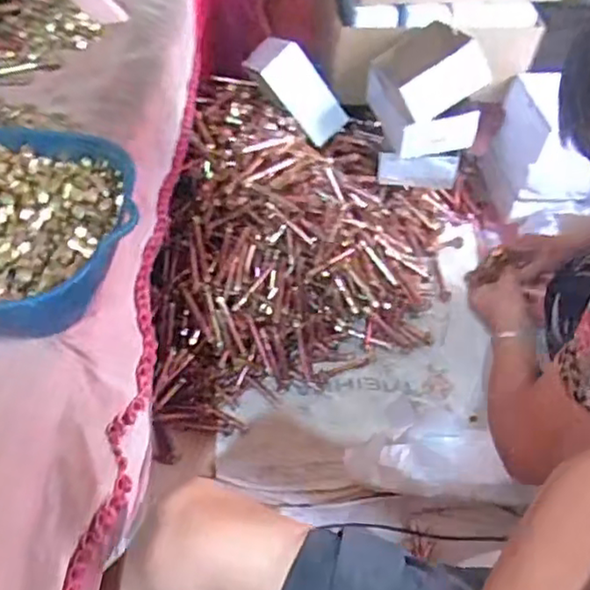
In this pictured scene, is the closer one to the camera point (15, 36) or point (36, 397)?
point (36, 397)

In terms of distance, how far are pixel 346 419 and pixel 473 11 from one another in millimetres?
777

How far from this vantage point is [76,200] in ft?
2.00

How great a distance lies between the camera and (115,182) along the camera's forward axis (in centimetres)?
62.7

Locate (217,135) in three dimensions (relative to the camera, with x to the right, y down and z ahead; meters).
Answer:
(-0.130, -0.262, 1.108)

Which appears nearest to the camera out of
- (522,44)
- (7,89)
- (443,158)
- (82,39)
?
(7,89)

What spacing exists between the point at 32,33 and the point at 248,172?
349 mm

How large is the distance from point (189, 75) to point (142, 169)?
0.930 feet

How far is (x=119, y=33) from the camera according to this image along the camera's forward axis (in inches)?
35.85

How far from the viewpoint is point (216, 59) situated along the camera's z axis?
1215mm

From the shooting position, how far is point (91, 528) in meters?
0.57

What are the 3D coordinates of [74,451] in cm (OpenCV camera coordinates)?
(-18.1, 12.8, 52.8)

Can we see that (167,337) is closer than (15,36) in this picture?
No

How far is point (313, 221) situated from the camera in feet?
3.55

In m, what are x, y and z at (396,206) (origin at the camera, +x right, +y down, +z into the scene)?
(0.192, -0.166, 1.269)

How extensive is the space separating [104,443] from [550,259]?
0.69 metres

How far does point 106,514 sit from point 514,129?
3.470 ft

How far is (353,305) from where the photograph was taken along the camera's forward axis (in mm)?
1128

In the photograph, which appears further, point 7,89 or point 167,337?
point 167,337

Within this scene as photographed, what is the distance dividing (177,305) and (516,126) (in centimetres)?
73.9

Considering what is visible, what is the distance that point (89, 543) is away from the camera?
568mm

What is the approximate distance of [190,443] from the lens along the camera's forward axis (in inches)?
39.48

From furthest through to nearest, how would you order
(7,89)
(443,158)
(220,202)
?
1. (443,158)
2. (220,202)
3. (7,89)
